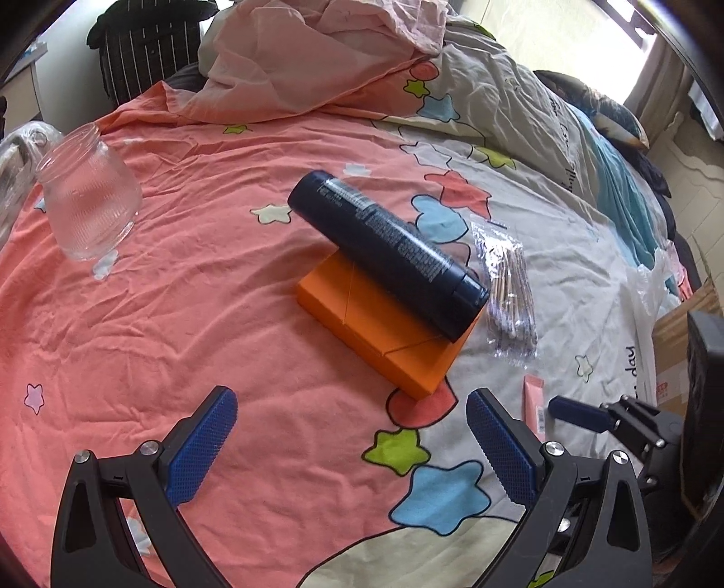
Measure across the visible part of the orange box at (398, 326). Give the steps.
Physical size ≈ 10.0 cm
Edges: (308, 273), (454, 359)
Apparent size = √((454 − 308)² + (359 − 273)²) = 169 px
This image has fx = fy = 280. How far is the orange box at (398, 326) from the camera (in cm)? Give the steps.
Depth = focal length × physical size / apparent size = 280 × 10.0 / 169 = 16.6 cm
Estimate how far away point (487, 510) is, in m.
0.134
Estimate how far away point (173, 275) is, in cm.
16.8
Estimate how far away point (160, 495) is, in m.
0.045
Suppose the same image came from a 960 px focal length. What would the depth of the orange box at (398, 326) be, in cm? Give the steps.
Depth = focal length × physical size / apparent size = 960 × 10.0 / 169 = 56.8 cm
